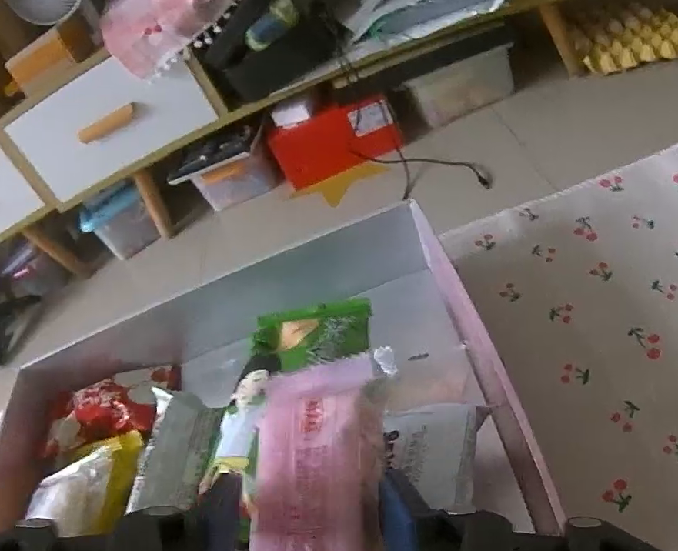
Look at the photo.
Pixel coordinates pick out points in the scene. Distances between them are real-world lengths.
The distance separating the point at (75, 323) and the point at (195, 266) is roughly 294 millimeters.
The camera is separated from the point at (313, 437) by 165 millimeters.
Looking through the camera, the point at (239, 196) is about 1103 millimeters away.
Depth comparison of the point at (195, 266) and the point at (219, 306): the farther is the point at (195, 266).
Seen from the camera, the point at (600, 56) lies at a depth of 976 millimeters.
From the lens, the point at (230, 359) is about 305 millimeters away.
